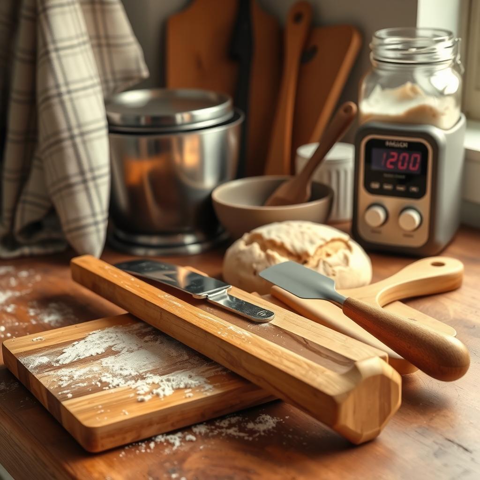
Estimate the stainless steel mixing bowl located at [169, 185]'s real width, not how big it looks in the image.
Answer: ~20 cm
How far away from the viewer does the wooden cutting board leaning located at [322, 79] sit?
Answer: ~167 cm
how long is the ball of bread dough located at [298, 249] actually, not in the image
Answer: ~18 cm
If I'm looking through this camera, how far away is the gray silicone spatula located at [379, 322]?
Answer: ~111 cm
